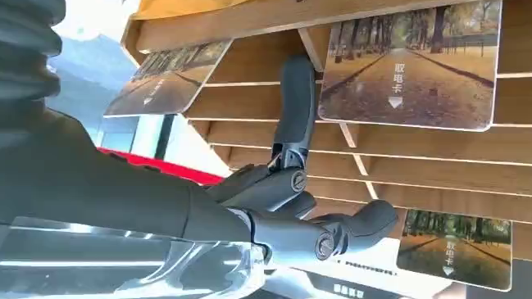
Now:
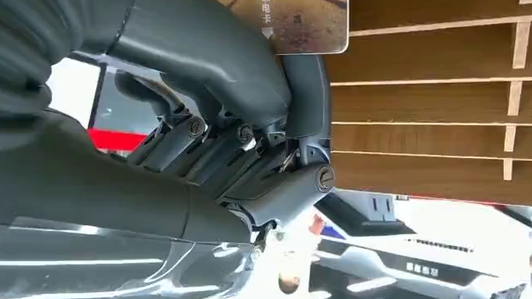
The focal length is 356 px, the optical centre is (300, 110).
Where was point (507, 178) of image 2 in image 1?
hidden
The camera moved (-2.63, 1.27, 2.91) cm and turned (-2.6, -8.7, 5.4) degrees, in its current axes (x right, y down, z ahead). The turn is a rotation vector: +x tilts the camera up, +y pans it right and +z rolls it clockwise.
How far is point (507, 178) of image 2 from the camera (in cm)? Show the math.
Match in image 1: hidden, so can't triangulate
Depth by eye ≈ 19.0 cm
